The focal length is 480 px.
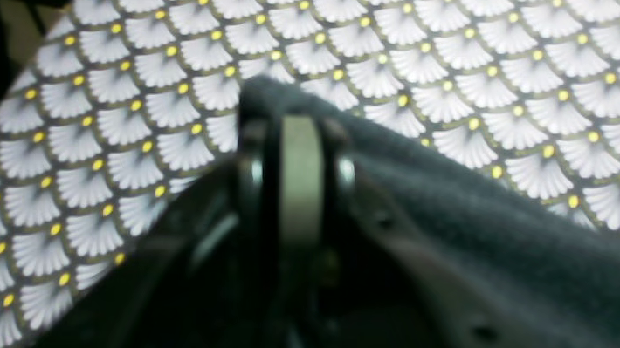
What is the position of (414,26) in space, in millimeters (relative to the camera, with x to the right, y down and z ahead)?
(60, -86, 283)

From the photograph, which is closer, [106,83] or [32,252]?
[32,252]

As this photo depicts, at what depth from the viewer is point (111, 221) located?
241mm

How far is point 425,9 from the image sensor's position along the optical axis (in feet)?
0.941

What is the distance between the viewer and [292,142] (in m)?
0.100

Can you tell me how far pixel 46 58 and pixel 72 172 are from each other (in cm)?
7.6

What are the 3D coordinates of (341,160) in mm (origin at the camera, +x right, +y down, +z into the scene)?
(6, -3, 99)

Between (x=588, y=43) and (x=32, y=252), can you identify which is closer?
(x=32, y=252)

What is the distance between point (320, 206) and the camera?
9.7 centimetres

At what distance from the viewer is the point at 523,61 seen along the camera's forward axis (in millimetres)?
273

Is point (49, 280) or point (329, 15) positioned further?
point (329, 15)

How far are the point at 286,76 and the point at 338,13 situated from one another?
5.2 centimetres

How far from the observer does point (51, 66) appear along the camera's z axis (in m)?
0.270

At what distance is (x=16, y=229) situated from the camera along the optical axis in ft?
0.780

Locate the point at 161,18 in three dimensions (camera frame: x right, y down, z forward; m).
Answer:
(-0.091, -0.095, 0.285)

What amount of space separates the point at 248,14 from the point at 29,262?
0.186m

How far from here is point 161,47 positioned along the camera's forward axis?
0.912 feet

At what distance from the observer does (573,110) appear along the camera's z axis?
0.855 feet

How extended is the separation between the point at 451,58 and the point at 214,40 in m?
0.138

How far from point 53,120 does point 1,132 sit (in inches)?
1.15
